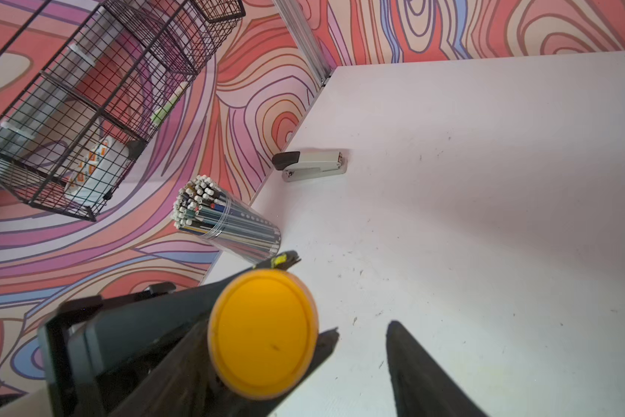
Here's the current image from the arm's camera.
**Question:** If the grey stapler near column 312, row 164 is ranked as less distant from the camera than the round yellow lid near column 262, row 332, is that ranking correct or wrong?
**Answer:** wrong

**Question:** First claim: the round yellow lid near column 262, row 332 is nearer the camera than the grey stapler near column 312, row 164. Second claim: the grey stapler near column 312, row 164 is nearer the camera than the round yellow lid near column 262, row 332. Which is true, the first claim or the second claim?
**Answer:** the first claim

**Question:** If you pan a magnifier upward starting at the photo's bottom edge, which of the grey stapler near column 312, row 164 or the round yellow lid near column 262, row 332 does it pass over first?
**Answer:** the round yellow lid

